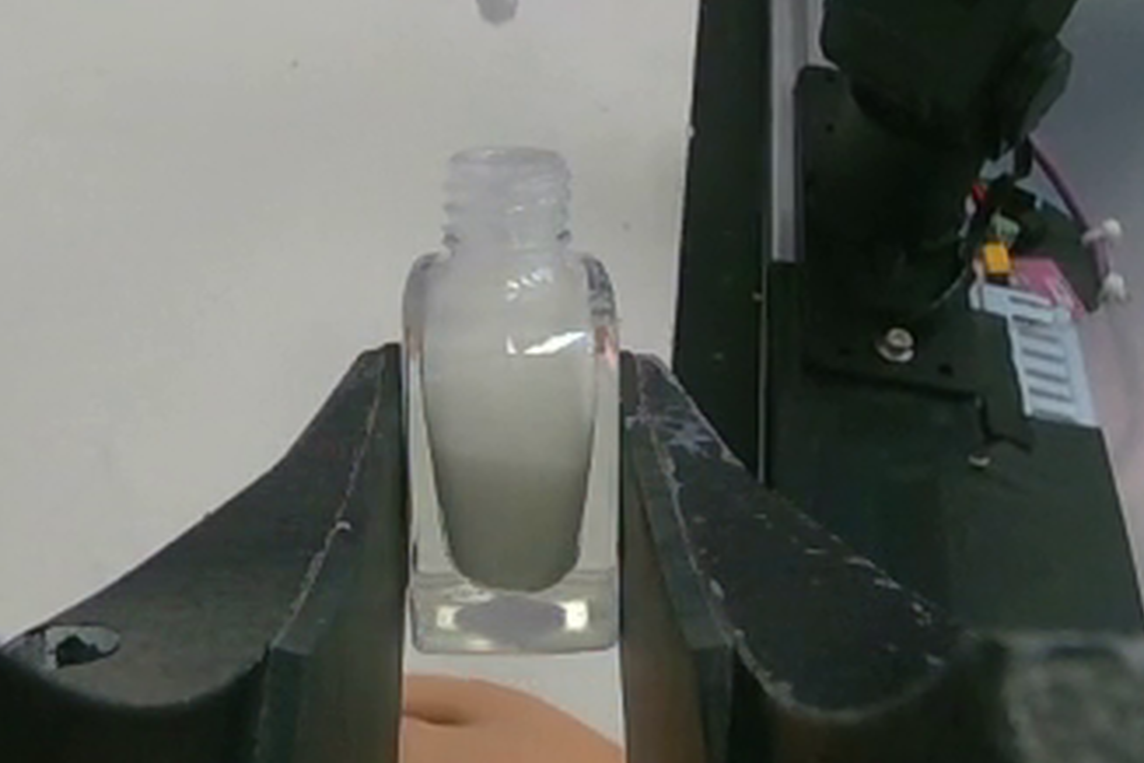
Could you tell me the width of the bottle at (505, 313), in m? 0.019 m
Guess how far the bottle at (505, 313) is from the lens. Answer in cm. 12.4 cm
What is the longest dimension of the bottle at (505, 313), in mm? 48 mm
